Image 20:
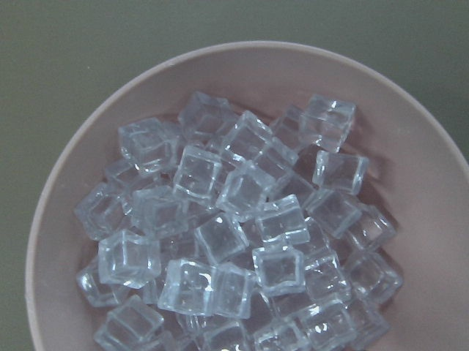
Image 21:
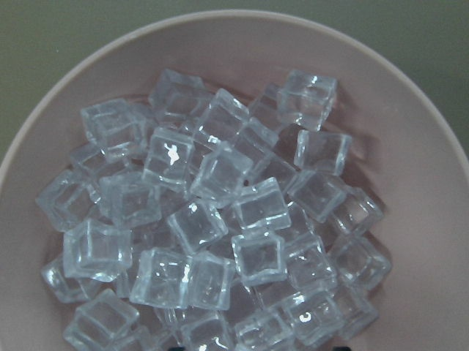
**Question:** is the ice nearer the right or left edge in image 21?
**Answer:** left

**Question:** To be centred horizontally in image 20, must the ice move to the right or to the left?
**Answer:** right

